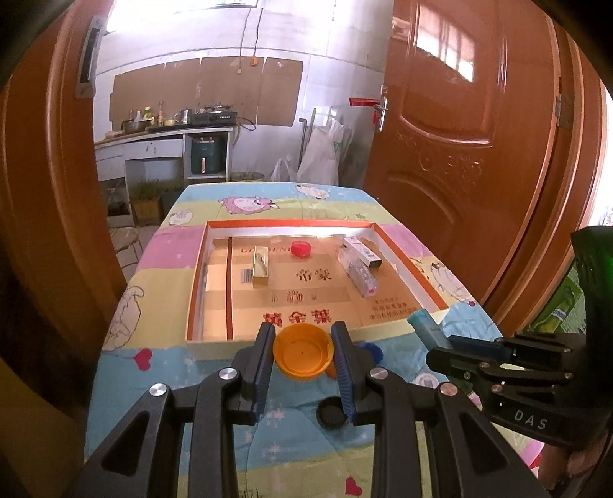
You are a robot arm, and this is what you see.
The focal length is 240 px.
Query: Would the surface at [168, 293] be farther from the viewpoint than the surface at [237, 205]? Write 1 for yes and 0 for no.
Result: 0
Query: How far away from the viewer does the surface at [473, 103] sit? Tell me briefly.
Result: 43.7 cm.
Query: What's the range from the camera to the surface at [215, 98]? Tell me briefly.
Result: It's 153.1 cm away.
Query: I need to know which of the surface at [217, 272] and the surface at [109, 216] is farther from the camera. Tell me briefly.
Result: The more distant is the surface at [109, 216].
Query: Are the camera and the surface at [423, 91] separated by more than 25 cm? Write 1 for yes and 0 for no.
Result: 1
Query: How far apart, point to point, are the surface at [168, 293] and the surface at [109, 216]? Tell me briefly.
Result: Roughly 200.1 cm in a straight line.
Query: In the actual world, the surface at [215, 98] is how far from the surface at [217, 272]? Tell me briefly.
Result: Close to 202.3 cm.
